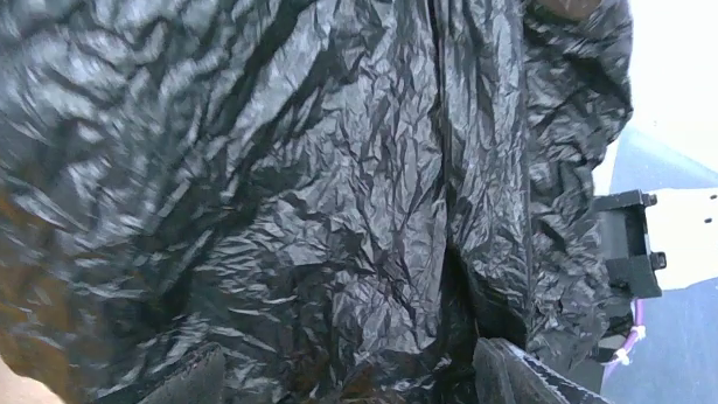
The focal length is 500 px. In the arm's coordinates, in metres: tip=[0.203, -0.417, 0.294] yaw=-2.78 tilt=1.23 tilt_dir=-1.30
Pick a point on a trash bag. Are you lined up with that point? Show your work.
Trash bag: pixel (255, 171)
Spot straight below the gripper: (357, 348)
Offset right in the picture: about -0.034 m
Offset up in the picture: about 0.044 m
Picture right, in the arm's axes = (cos(yaw), sin(yaw)) = (cos(-2.78), sin(-2.78)) = (-0.935, -0.354)
Picture up, in the arm's axes = (-sin(yaw), cos(yaw)) = (0.354, -0.935)
Move = offset right * picture right + offset up * picture up = -0.034 * (-0.935, -0.354) + 0.044 * (0.354, -0.935) = (0.047, -0.029) m
New position = tip + move = (0.203, -0.417) + (0.047, -0.029) = (0.250, -0.446) m
Distance to move = sqrt(0.047^2 + (-0.029)^2) = 0.055 m
Lined up (within 0.02 m)? 0.055 >= 0.02, so no
